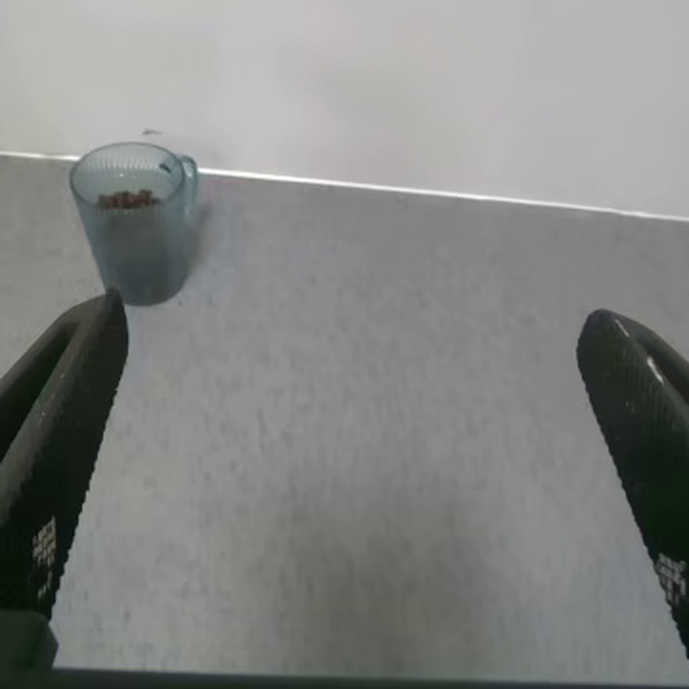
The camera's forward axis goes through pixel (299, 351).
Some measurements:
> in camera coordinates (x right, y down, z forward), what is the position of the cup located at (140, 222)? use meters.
-0.115, -0.093, 0.450
